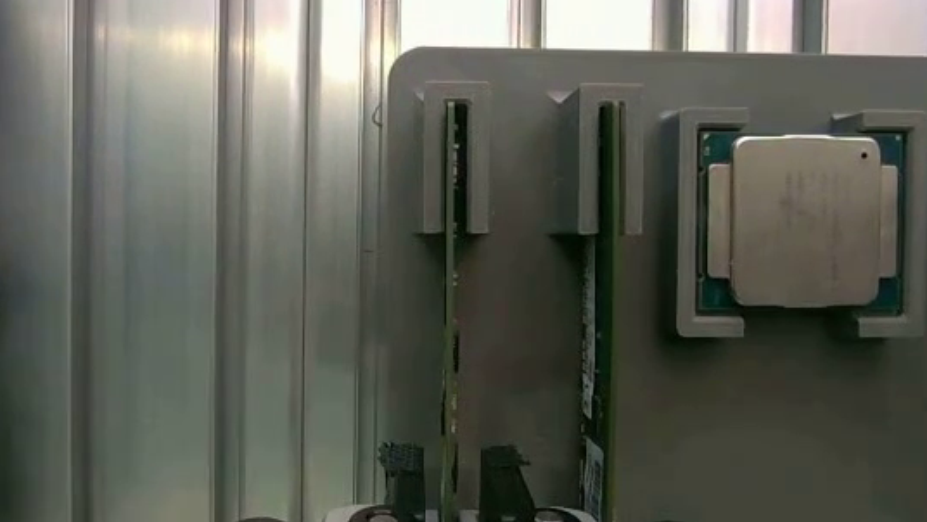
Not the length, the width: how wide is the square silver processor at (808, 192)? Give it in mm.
38 millimetres
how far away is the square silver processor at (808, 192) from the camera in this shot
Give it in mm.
168 millimetres
